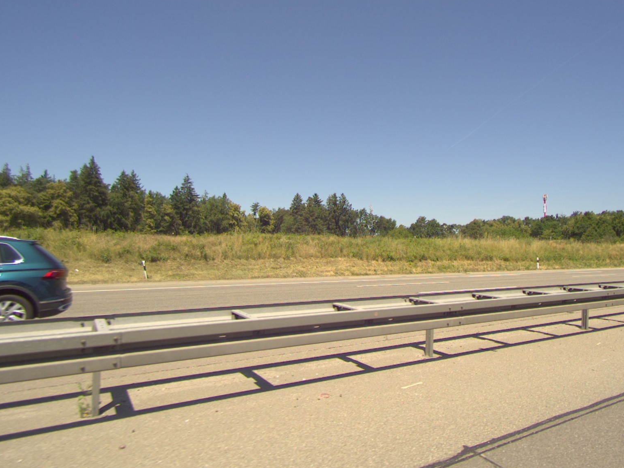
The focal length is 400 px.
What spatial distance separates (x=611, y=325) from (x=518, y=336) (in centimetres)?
254

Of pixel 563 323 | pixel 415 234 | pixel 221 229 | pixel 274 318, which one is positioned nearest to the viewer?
pixel 274 318

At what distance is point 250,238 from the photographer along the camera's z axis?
91.3ft

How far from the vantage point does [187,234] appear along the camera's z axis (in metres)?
26.3

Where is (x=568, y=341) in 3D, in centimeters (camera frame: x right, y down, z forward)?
(390, 158, 606)

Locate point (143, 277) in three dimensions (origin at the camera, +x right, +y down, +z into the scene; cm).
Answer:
(-319, 79, 763)

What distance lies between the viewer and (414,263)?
3185cm

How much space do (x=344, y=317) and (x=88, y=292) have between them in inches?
206

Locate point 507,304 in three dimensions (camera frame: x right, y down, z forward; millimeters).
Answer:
(2838, 982, 5789)

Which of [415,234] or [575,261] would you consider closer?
[415,234]

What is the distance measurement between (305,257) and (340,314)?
23.7 m

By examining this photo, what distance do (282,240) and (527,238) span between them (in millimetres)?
31400

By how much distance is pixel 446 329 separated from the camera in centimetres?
687

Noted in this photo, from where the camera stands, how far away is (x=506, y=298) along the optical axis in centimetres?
568

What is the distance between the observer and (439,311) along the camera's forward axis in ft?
16.6

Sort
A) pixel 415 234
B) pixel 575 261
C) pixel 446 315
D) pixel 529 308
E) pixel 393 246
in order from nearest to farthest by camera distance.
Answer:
pixel 446 315 < pixel 529 308 < pixel 393 246 < pixel 415 234 < pixel 575 261

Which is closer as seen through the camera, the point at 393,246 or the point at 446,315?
the point at 446,315

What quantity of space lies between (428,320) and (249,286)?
38.6 ft

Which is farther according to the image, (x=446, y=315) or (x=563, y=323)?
(x=563, y=323)

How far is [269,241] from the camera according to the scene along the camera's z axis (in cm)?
2823

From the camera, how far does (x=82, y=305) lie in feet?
23.1

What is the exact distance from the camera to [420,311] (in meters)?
4.84

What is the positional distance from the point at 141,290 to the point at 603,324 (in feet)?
28.4
